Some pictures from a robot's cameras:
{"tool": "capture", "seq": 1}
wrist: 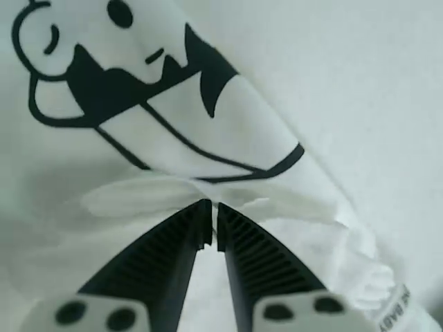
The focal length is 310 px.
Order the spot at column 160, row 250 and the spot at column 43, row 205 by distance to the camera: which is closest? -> The spot at column 160, row 250
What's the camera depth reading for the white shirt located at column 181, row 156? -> ~138 mm
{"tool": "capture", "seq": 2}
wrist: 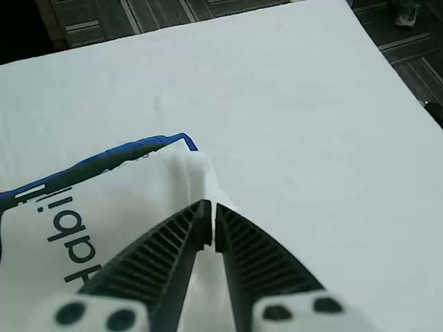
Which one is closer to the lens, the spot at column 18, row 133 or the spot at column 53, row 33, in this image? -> The spot at column 18, row 133
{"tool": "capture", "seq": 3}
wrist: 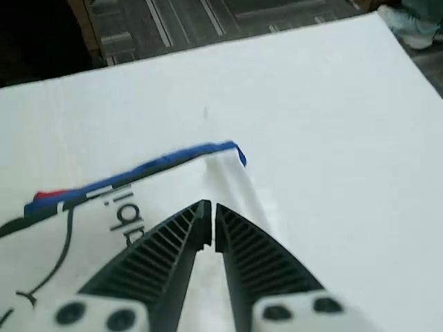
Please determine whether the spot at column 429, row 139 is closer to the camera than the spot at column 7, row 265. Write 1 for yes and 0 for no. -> 0
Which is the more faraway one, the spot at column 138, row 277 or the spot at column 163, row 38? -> The spot at column 163, row 38
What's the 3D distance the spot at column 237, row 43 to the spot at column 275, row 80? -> ~60 mm
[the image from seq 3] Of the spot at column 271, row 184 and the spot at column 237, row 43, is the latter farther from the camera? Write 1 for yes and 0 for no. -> 1
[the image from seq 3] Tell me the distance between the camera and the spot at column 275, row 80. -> ~321 mm
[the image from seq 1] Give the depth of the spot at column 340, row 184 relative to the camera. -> ~148 mm
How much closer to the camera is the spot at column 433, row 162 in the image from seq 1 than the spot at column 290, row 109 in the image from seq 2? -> 141 mm
